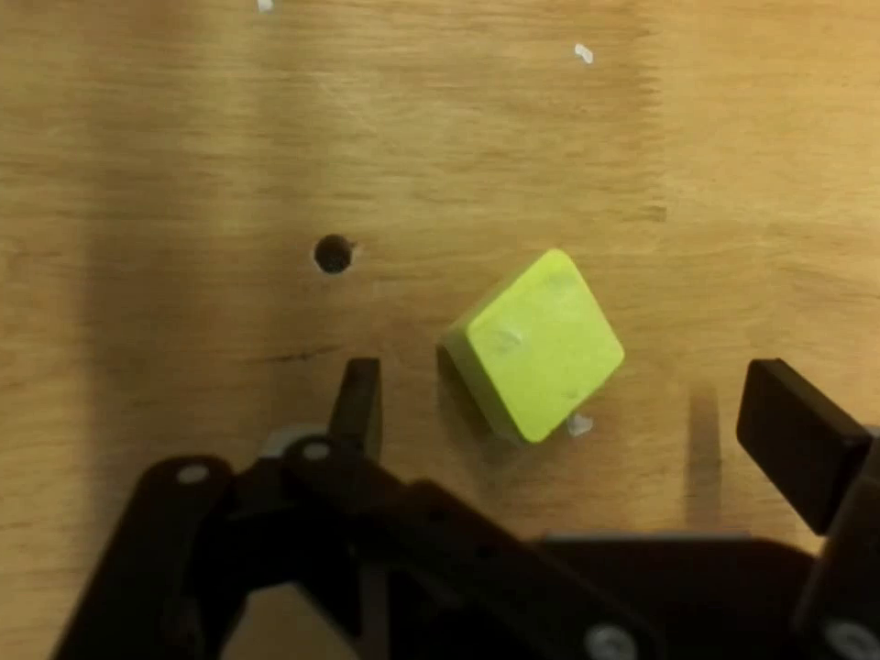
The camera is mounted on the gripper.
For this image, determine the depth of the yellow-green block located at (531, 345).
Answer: Depth: 0.152 m.
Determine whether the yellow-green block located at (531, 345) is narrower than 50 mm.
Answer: yes
